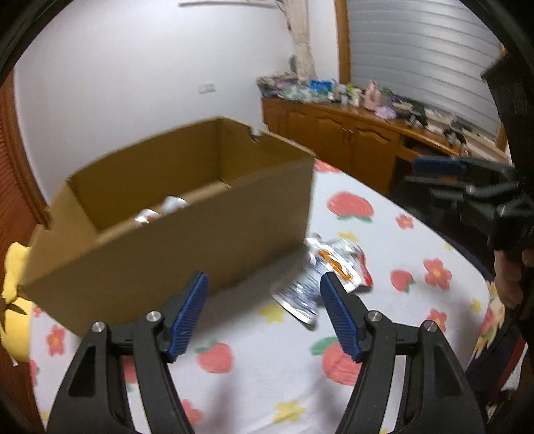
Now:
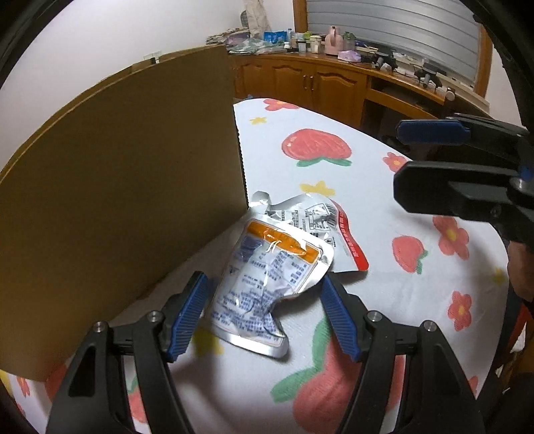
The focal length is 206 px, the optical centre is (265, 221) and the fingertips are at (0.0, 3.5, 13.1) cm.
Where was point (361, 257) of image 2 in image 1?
[369, 279]
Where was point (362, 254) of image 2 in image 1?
[370, 278]
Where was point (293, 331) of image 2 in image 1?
[322, 313]
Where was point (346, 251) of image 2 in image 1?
[361, 274]
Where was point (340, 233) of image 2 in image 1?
[359, 263]
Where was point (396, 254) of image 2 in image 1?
[392, 280]
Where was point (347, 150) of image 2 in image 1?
[371, 211]
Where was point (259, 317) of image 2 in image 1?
[307, 300]
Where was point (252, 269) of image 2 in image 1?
[313, 273]
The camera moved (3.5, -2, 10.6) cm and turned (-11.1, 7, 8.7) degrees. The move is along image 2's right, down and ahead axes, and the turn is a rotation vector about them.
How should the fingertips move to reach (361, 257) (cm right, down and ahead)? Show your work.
Same point in image 1: (369, 279)
Lens distortion: too large to triangulate
Depth ≈ 13.3 cm
Right of the camera ≈ 6.9 cm
Down from the camera ≈ 2.6 cm
Offset = (right, down, depth) − fingertips = (6.9, 2.6, 13.3) − (0.0, 3.5, 13.1) = (6.9, -0.9, 0.2) cm
Would closing now pinch that exact spot? no
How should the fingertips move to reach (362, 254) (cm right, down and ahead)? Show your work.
Same point in image 1: (370, 278)
Lens distortion: too large to triangulate
Depth ≈ 13.5 cm
Right of the camera ≈ 7.0 cm
Down from the camera ≈ 2.4 cm
Offset = (right, down, depth) − fingertips = (7.0, 2.4, 13.5) − (0.0, 3.5, 13.1) = (7.0, -1.1, 0.4) cm
Would closing now pinch that exact spot? no
